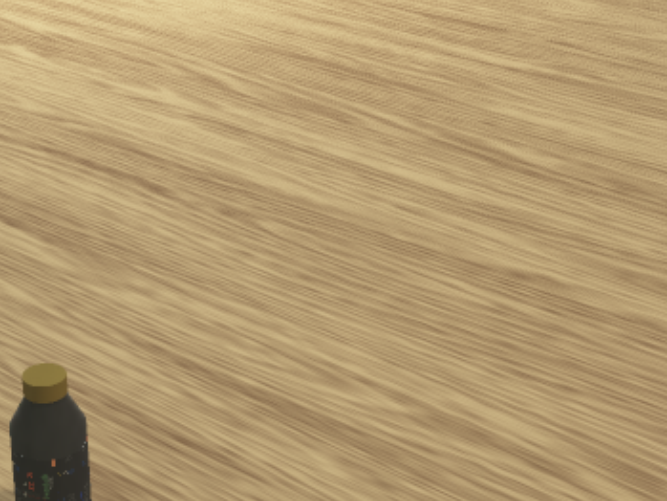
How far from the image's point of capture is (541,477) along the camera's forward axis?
3.630 ft

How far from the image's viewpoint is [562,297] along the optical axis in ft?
4.448

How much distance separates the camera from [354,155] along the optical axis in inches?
64.51

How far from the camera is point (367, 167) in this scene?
161.1 centimetres
